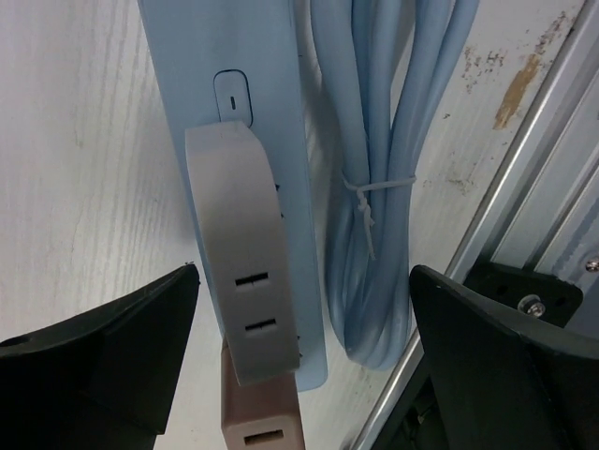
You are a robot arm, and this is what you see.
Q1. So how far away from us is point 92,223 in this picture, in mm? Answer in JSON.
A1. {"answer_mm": 148}

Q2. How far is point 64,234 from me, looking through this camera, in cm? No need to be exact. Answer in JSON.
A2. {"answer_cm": 15}

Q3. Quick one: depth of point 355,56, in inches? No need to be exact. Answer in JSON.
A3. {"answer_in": 5}

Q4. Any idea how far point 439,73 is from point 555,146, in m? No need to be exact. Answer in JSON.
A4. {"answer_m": 0.08}

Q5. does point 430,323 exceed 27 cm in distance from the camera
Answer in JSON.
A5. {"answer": false}

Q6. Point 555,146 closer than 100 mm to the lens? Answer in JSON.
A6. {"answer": false}

